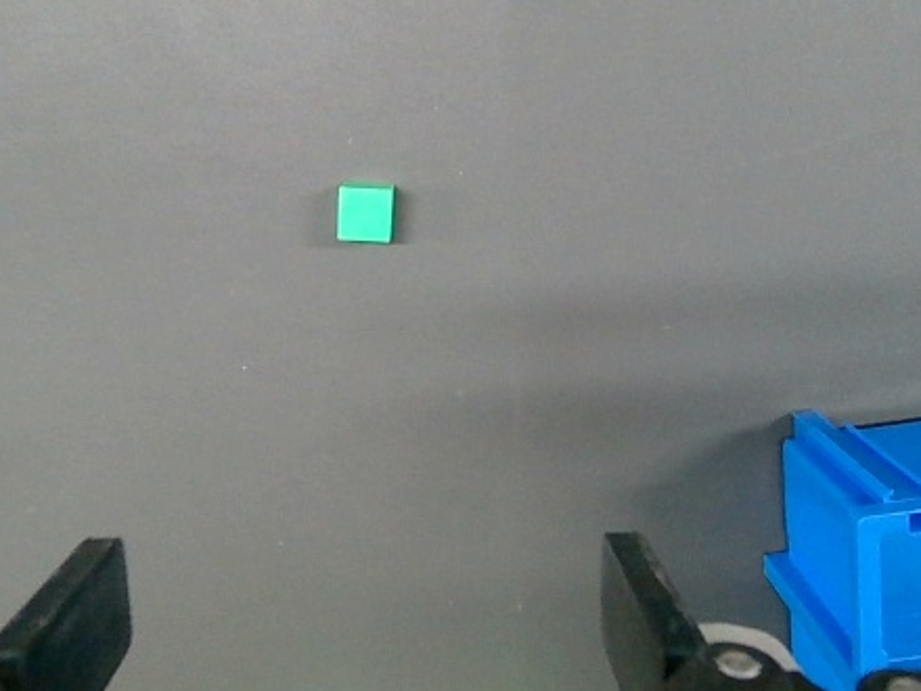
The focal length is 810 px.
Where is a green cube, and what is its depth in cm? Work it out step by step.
Position in the image: (365, 214)
Edge pixels: (338, 213), (396, 213)
Size in pixels = 396 − 338 = 58 px
True size ≈ 3.9 cm
Depth = focal length × true size ÷ size in pixels = 810 × 3.9 ÷ 58 = 54.5 cm
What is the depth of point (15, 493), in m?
0.625
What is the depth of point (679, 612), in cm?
12.1
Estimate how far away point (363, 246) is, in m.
0.577
